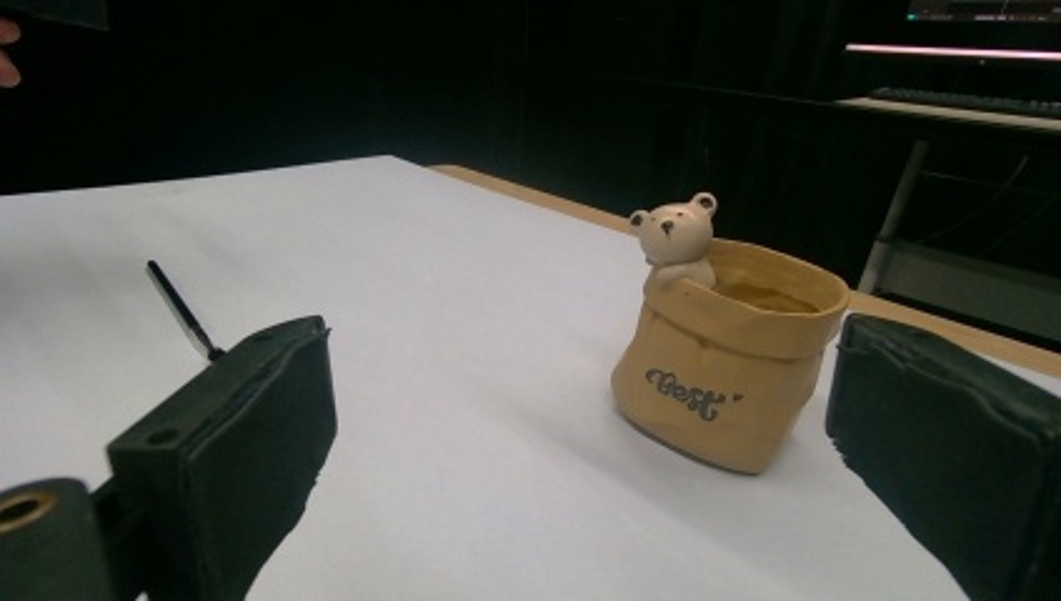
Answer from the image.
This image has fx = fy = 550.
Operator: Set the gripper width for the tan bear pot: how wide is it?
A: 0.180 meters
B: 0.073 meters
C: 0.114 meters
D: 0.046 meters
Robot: B
